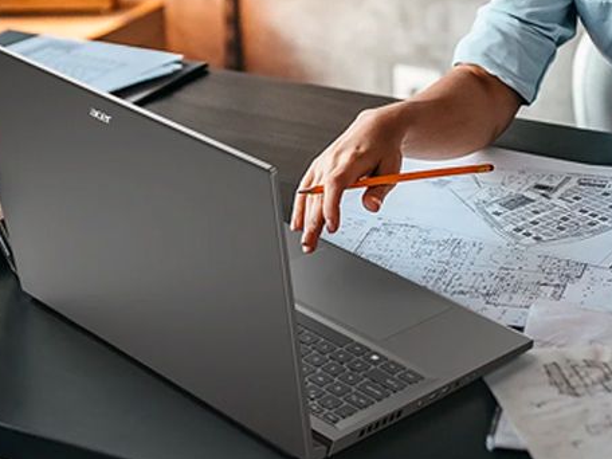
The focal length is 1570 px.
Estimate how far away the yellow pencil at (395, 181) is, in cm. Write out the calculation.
Edge pixels: (298, 192), (493, 165)
Physical span parallel to the image plane ≈ 18.8 cm
Span in the image = √((493 − 298)² + (192 − 165)²) = 197 px
Distance from the camera = focal length × physical span / span in the image = 1570 × 18.8 / 197 = 149.8 cm
